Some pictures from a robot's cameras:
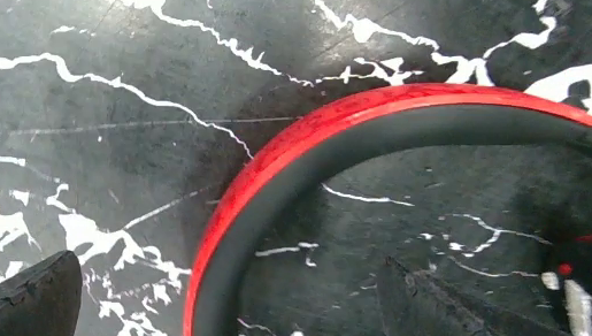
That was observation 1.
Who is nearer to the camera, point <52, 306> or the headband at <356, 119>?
point <52, 306>
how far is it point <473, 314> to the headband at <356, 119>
6 centimeters
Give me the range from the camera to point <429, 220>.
20 centimeters
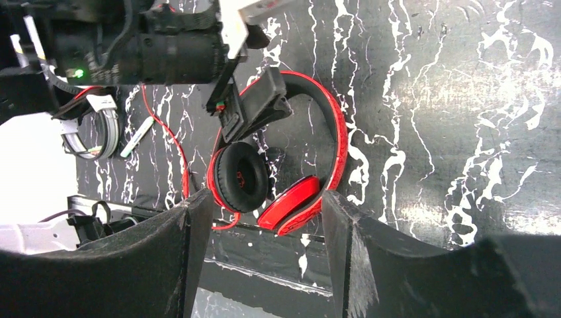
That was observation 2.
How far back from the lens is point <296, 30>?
37 centimeters
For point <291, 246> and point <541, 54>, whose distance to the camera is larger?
point <291, 246>
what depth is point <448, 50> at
28 centimeters
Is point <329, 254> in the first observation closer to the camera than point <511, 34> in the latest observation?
yes
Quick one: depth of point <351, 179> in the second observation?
34 centimeters
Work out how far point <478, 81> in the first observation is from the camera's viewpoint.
18 centimeters
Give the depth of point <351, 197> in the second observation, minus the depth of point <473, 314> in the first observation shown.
25 centimeters
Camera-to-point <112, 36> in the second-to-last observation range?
15 centimeters
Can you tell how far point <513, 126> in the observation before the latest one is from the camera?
14 centimeters
